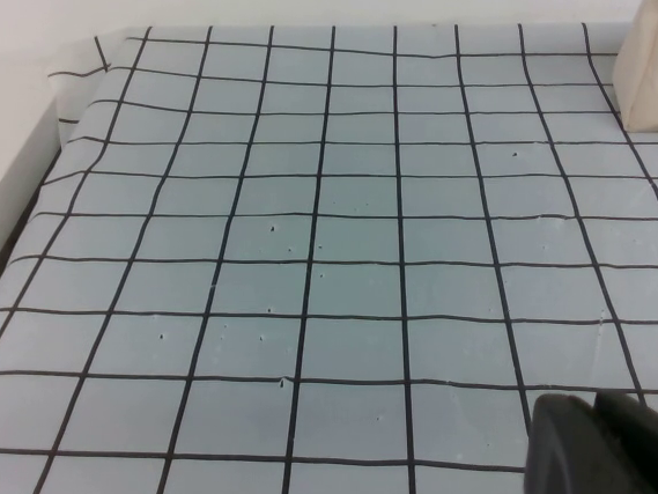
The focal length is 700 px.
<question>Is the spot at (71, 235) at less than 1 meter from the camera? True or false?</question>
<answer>True.</answer>
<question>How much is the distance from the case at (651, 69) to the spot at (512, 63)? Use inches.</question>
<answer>6.2 inches.</answer>
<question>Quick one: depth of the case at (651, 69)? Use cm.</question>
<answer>56.0 centimeters.</answer>
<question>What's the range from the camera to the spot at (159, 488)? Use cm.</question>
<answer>34.4 centimeters.</answer>
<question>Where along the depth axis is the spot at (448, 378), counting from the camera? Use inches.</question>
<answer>15.6 inches.</answer>
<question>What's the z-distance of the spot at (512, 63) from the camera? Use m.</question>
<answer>0.694 meters.</answer>
